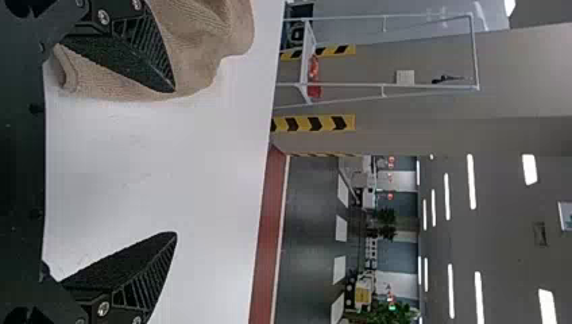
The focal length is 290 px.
**Question:** Estimate the distance from the camera to the spot at x=341, y=141. Measure in centimetres. Spell it out.
**Answer:** Two hundred fifty-five centimetres.

**Question:** From the camera, how far is the spot at x=424, y=45, in centimetres? Spell it out.
**Answer:** Two hundred seventeen centimetres.

**Question:** From where this photo was taken, how far away is the spot at x=73, y=132, in centimetres? Spell it out.
**Answer:** Twenty-two centimetres.

**Question:** Estimate the true distance between the spot at x=73, y=132 and the spot at x=70, y=242. Measure in centimetres. Spell it out.
**Answer:** Eight centimetres.

**Question:** How far does the spot at x=421, y=62 lie from the point of view of this shot, in centimetres? Spell it out.
**Answer:** Two hundred fifteen centimetres.

**Question:** How long would a straight line from the spot at x=390, y=56 to the spot at x=421, y=62 be, in centimetres? Spell it out.
**Answer:** Twenty-three centimetres.

**Question:** What's the length of the vector from the spot at x=341, y=141 to the spot at x=409, y=224, in centimetres? Spell it out.
**Answer:** One thousand one hundred fifty-nine centimetres.

